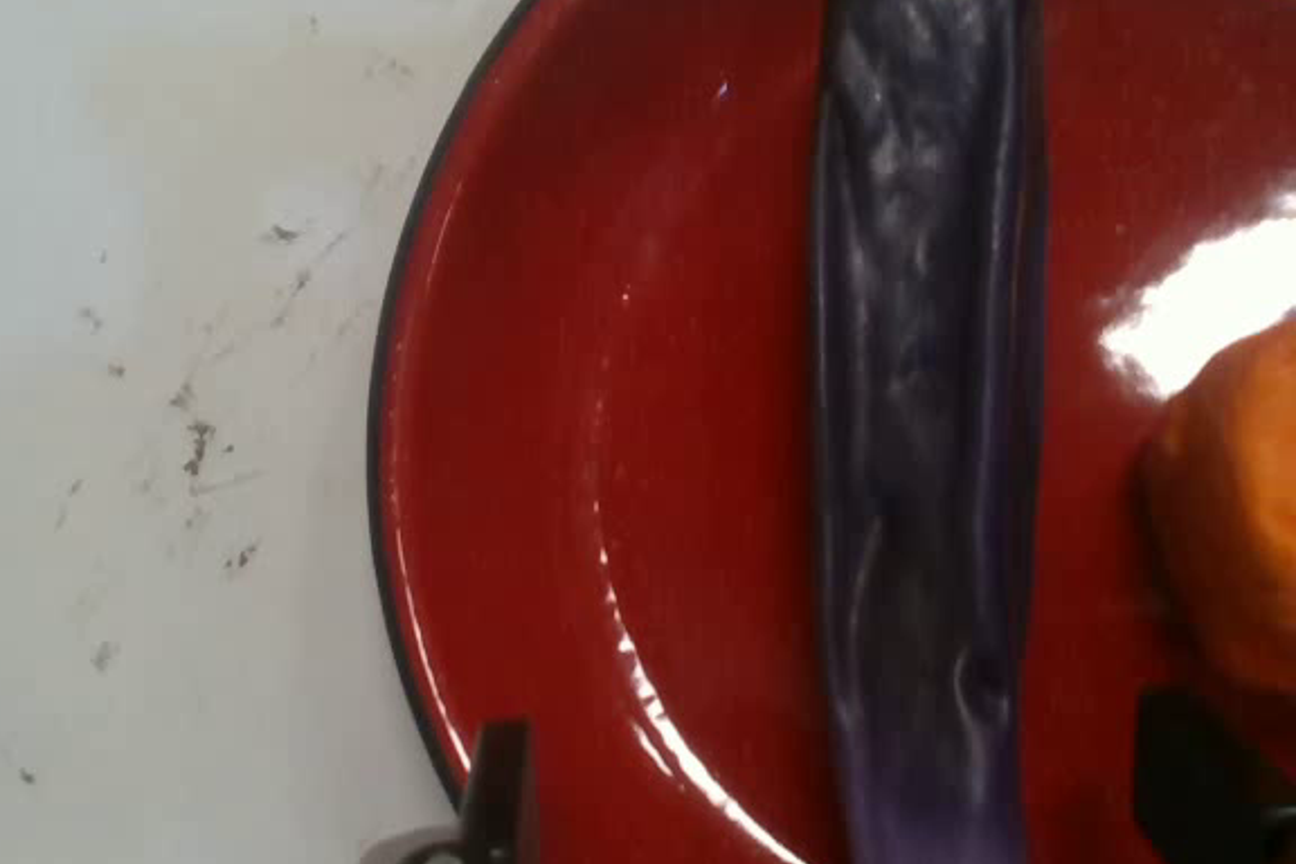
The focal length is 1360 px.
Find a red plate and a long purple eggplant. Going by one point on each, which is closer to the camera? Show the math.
Red plate: pixel (592, 437), depth ≈ 25.8 cm
Long purple eggplant: pixel (928, 262), depth ≈ 21.5 cm
Comparison: 21.5 < 25.8
Closer: long purple eggplant
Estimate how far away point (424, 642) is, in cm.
23.2
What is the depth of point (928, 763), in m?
0.20
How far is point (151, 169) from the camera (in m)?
0.30
